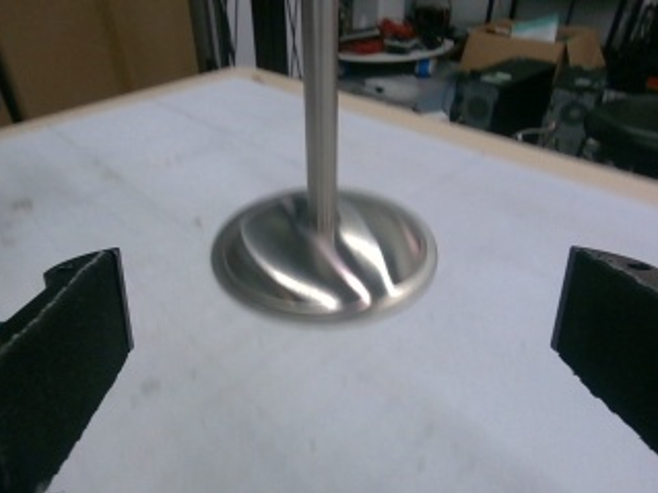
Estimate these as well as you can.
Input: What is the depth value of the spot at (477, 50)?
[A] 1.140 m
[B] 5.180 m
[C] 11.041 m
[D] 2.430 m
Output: D
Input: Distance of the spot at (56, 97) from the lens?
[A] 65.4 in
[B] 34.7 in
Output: A
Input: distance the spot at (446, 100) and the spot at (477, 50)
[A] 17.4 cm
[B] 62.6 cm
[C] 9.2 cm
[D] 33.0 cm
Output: D
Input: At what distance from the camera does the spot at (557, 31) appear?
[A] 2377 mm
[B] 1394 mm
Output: A
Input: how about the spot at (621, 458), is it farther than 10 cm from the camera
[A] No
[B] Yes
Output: B
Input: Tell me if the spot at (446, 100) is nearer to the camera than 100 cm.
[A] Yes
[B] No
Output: B
